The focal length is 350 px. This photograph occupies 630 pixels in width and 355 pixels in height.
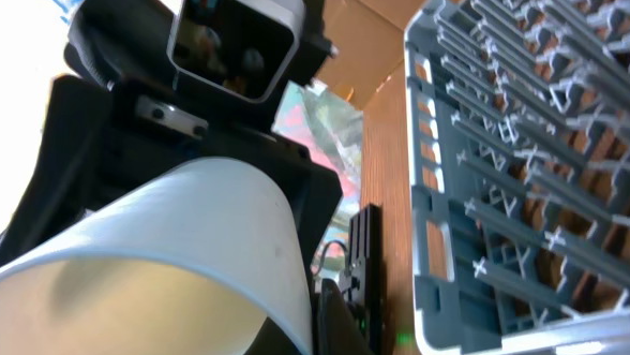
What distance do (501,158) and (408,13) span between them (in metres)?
0.441

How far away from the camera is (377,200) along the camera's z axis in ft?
1.960

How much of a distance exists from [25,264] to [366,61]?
784 mm

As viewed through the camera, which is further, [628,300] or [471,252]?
[471,252]

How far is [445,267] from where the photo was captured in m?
0.309

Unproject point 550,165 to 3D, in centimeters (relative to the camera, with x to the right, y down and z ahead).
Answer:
(21.8, -1.1, 32.6)

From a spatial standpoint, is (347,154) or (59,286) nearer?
(59,286)

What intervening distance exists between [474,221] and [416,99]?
0.542ft

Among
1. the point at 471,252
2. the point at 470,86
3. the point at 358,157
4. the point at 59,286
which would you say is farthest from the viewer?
the point at 358,157

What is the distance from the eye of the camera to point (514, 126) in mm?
273

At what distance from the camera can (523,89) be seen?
0.307 metres

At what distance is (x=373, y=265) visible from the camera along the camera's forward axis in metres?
0.502

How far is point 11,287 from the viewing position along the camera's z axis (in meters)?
0.081

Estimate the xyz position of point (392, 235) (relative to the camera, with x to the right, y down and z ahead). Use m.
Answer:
(0.114, 0.085, 0.513)

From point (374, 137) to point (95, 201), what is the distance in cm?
61.7

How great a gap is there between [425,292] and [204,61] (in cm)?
23.5

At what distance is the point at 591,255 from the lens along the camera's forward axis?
0.680ft

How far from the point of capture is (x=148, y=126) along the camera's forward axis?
16.0cm

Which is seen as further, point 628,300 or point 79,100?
point 628,300

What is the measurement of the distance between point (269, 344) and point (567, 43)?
0.320 metres

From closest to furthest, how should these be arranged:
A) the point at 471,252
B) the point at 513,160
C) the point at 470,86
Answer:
1. the point at 471,252
2. the point at 513,160
3. the point at 470,86

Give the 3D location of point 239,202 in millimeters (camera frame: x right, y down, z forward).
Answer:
(-22, 7, 100)

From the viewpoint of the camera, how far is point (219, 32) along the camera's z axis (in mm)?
130
